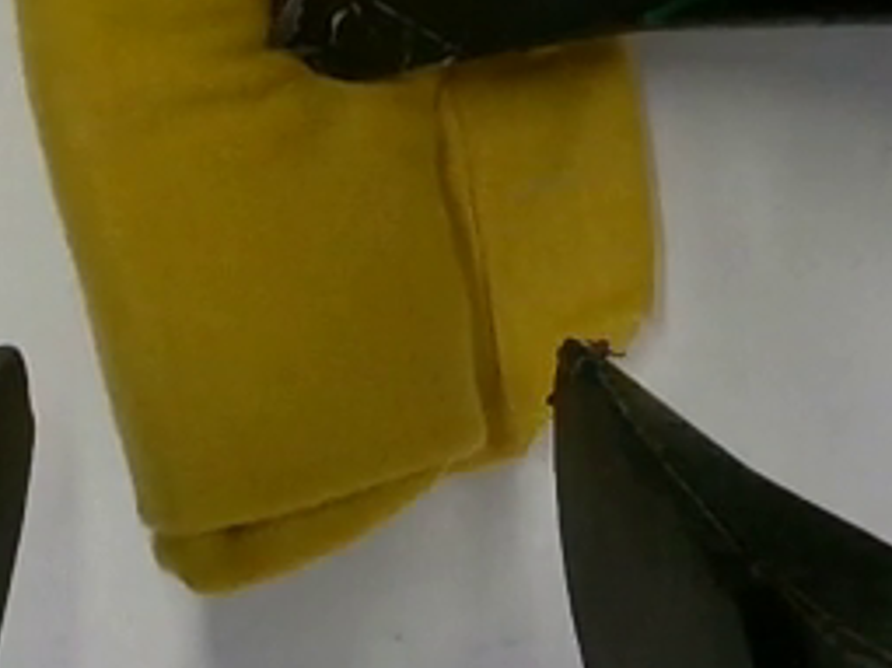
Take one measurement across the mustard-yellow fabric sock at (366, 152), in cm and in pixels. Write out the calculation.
Physical size ≈ 7.6 cm
Opposite edges: (69, 232), (634, 81)
Size in the image = √((634 - 69)² + (232 - 81)²) = 585 px
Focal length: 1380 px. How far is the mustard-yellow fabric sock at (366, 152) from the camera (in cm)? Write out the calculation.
Depth = focal length · physical size / size in the image = 1380 · 7.6 / 585 = 17.9 cm
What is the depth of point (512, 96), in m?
0.18
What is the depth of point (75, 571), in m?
0.20
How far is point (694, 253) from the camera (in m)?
0.19
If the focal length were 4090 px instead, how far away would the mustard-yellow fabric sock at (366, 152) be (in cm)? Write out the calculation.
Depth = focal length · physical size / size in the image = 4090 · 7.6 / 585 = 53.1 cm
